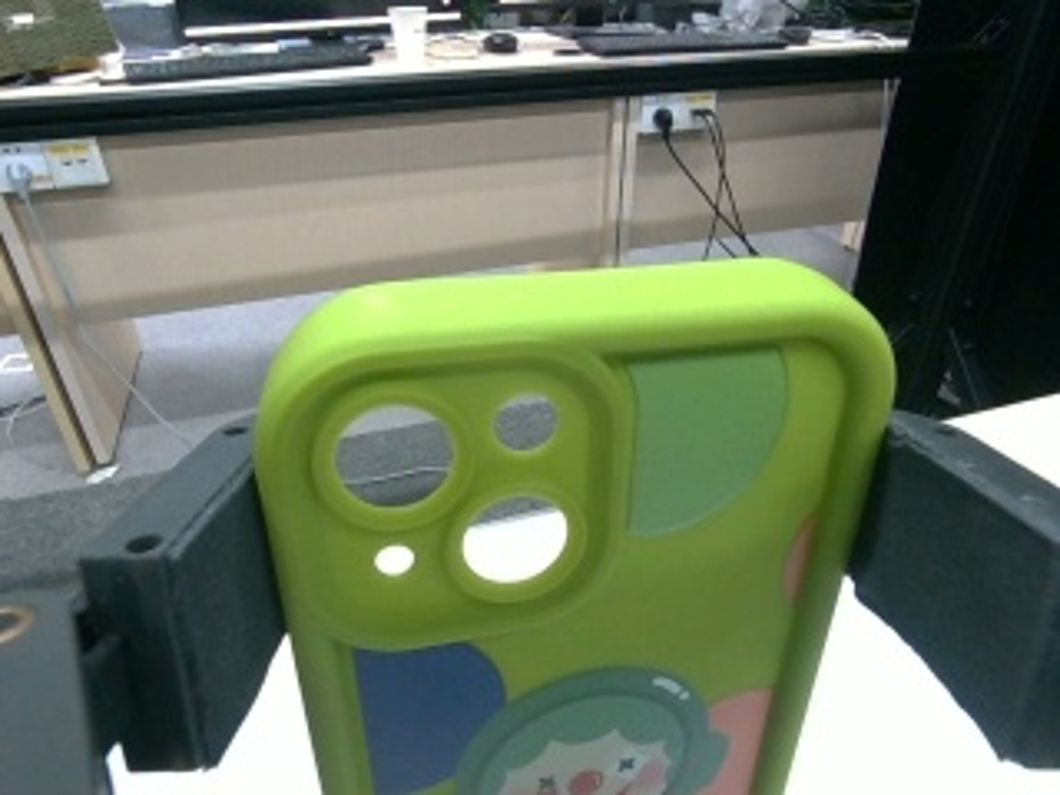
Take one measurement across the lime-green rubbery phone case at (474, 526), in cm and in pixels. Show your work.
Physical size ≈ 7.3 cm
Opposite edges: (269, 526), (852, 526)
Size in the image = 852 - 269 = 583 px
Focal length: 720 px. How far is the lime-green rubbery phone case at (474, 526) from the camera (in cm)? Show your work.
Depth = focal length * physical size / size in the image = 720 * 7.3 / 583 = 9.0 cm
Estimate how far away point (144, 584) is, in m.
0.065
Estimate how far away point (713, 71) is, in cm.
101.6
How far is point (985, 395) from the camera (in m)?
1.336
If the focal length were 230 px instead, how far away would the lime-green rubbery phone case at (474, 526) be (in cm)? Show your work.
Depth = focal length * physical size / size in the image = 230 * 7.3 / 583 = 2.9 cm
